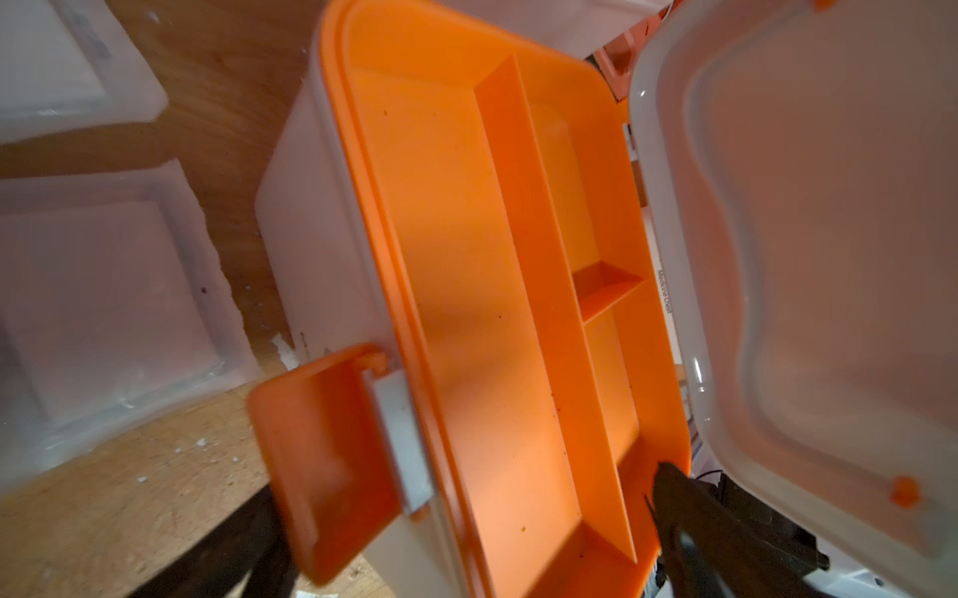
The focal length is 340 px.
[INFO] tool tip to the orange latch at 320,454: 4 cm
